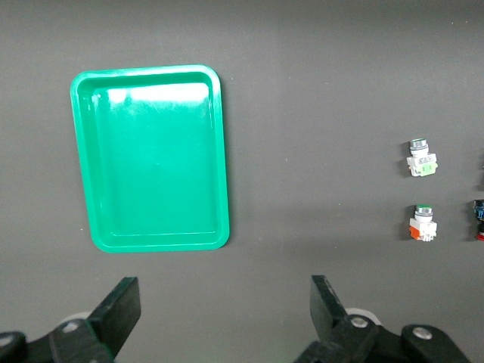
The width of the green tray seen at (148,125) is 10.3 in.
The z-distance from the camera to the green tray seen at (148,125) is 21.3 in.
